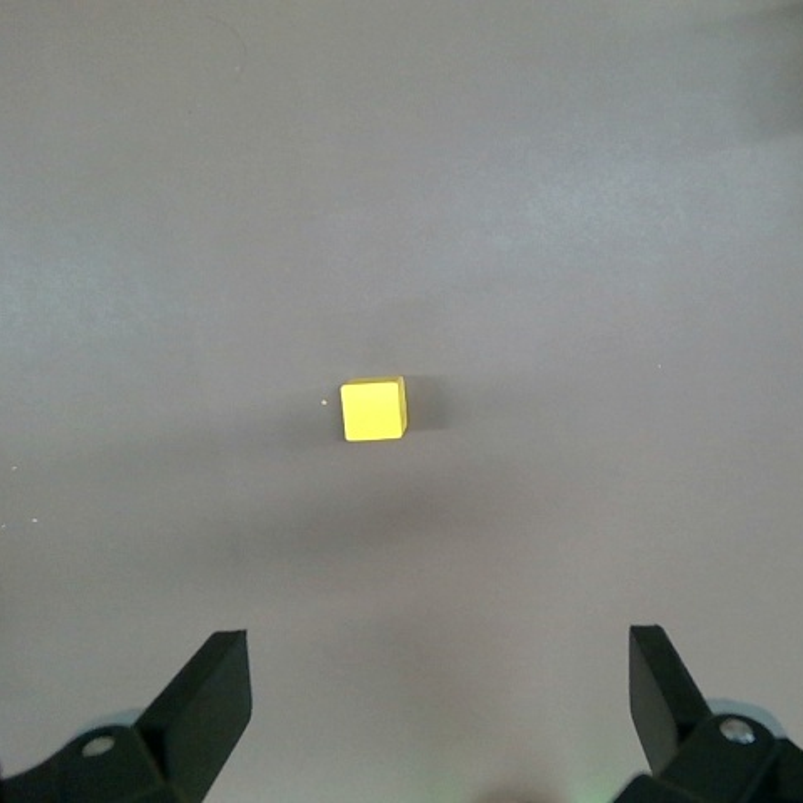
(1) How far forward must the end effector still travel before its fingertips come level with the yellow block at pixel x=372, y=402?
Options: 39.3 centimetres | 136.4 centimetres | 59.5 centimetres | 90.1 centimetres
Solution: 39.3 centimetres
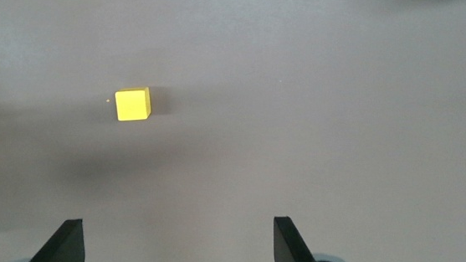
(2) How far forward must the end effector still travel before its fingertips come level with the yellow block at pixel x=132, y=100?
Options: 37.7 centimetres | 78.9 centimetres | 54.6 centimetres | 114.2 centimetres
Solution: 37.7 centimetres
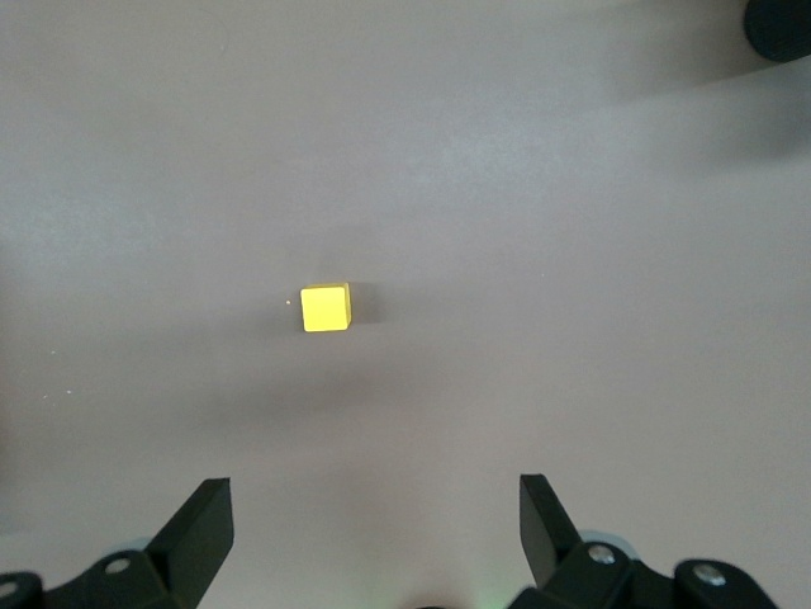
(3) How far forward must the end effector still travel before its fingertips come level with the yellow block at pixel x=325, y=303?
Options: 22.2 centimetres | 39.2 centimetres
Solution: 39.2 centimetres
